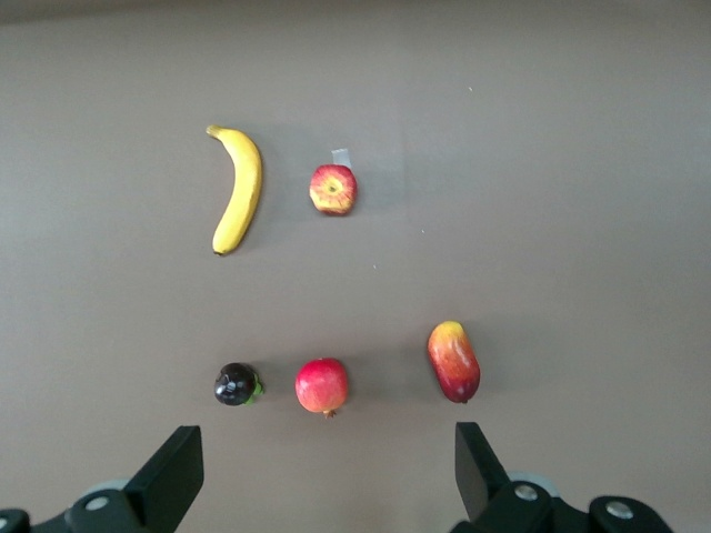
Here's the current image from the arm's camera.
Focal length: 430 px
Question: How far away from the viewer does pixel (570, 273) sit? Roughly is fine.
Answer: 64 centimetres.

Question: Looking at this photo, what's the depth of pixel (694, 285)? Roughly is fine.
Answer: 64 centimetres.

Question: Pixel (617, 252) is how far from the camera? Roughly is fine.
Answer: 64 centimetres.

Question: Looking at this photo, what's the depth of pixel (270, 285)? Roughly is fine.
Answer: 66 centimetres.

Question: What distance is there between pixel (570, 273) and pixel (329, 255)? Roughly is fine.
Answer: 36 centimetres.

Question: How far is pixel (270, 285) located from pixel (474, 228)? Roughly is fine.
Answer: 32 centimetres.

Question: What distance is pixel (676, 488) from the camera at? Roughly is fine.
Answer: 67 centimetres.

